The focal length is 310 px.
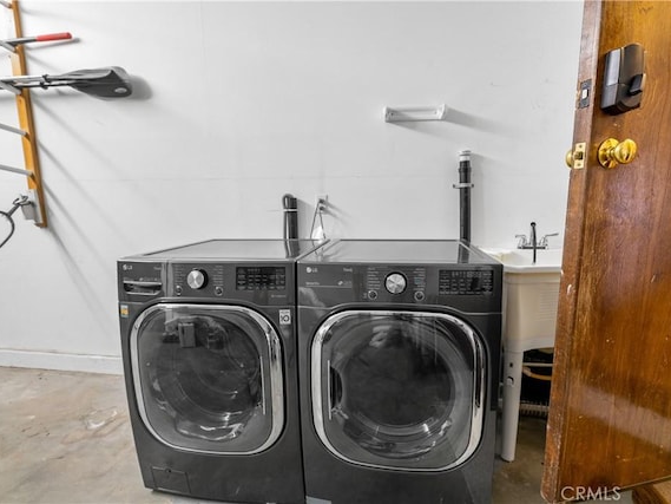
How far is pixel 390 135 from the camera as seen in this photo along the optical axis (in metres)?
1.60

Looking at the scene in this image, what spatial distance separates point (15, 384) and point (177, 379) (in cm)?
169

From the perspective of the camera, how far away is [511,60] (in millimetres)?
1478

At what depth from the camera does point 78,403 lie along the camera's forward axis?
181cm

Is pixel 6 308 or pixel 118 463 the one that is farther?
pixel 6 308

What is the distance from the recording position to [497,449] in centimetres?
132

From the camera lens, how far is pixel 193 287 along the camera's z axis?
1.06 metres

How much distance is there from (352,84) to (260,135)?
56 centimetres

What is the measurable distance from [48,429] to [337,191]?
188cm

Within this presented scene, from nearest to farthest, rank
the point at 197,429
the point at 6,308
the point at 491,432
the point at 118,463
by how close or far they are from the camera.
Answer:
the point at 491,432, the point at 197,429, the point at 118,463, the point at 6,308

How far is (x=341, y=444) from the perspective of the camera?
3.44 ft

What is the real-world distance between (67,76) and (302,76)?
1275 millimetres

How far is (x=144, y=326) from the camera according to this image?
43.8 inches

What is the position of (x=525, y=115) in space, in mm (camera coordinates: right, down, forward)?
(955, -686, 1504)

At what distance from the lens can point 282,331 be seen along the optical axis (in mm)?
1031

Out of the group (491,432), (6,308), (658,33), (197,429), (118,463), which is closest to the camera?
(658,33)

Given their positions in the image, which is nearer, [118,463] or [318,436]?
[318,436]

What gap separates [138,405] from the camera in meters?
1.15

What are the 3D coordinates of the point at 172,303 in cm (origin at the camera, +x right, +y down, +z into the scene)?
(-55, 18, 108)

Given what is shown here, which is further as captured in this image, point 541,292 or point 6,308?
point 6,308

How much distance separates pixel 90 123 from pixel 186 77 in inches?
26.2

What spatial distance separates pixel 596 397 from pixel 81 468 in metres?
1.95

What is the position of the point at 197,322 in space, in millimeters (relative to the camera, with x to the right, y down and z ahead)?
(-470, 243, 1088)
